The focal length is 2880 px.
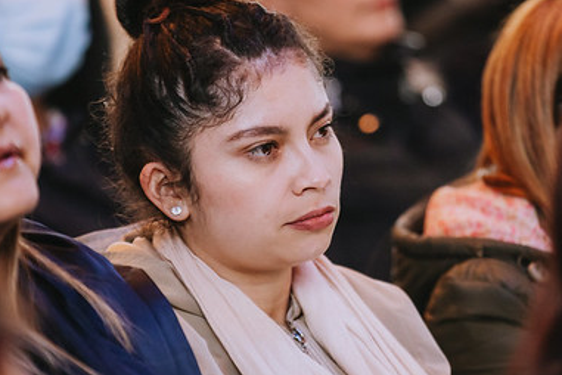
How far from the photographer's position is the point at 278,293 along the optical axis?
201 inches

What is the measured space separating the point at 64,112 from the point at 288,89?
224cm

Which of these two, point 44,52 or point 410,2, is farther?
point 410,2

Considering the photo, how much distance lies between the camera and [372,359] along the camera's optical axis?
5.06 m

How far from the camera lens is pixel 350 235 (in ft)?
24.3

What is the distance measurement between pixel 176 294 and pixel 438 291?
3.15 ft

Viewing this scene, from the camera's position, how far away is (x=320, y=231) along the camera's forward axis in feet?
16.0

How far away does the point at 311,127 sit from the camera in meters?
4.95

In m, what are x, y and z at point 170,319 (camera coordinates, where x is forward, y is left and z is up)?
(4.70, 0.18, -0.22)

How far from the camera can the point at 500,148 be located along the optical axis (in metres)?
6.02

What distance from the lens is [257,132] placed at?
4.86 m

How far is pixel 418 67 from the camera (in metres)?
8.59

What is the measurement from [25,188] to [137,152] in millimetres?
667

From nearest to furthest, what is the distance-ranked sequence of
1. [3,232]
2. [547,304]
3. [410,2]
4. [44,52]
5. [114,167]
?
[547,304], [3,232], [114,167], [44,52], [410,2]

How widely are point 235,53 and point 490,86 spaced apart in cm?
130

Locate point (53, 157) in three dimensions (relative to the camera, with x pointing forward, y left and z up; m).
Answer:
(6.71, 0.53, 0.07)

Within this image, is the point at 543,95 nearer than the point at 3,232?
No

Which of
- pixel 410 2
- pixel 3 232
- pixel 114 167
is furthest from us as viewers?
pixel 410 2

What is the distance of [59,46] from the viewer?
6.98 m

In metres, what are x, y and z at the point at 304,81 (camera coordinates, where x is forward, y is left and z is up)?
(4.98, -0.04, 0.18)

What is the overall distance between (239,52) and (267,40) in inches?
3.7

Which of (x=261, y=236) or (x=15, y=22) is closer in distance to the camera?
(x=261, y=236)

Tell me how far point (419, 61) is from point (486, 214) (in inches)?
124
